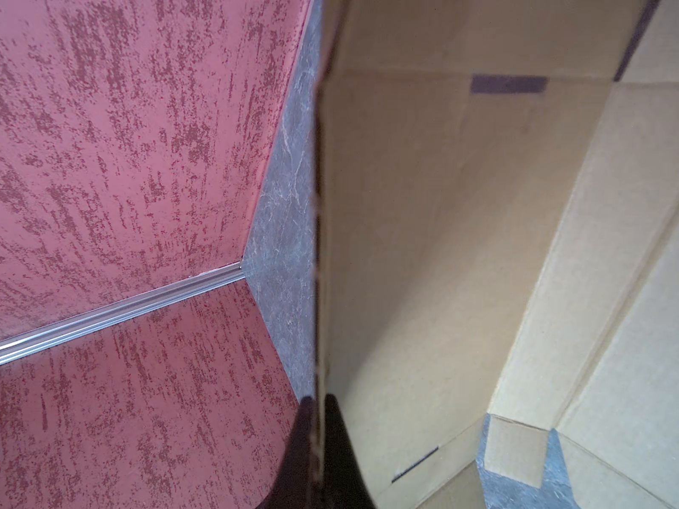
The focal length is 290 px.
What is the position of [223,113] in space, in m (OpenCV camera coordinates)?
(-0.157, -0.178, 0.367)

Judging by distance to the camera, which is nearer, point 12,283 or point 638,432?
point 638,432

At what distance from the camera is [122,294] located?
59.6 cm

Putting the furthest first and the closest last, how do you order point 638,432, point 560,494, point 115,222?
point 115,222 → point 560,494 → point 638,432

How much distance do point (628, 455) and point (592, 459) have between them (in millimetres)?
22

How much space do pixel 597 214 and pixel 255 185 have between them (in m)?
0.489

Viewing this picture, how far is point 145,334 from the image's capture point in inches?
24.92

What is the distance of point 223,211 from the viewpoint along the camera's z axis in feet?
1.805

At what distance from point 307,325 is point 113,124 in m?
0.380

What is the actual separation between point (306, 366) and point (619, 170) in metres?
0.510

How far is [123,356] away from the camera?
23.53 inches

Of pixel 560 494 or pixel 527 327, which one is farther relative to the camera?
pixel 560 494

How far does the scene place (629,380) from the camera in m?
0.177

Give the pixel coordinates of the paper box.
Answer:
(441,264)

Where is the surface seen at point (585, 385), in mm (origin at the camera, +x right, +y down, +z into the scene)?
(152, 76, 195)

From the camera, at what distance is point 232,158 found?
44.3cm

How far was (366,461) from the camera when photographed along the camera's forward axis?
0.145 metres

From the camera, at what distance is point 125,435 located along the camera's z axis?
21.42 inches
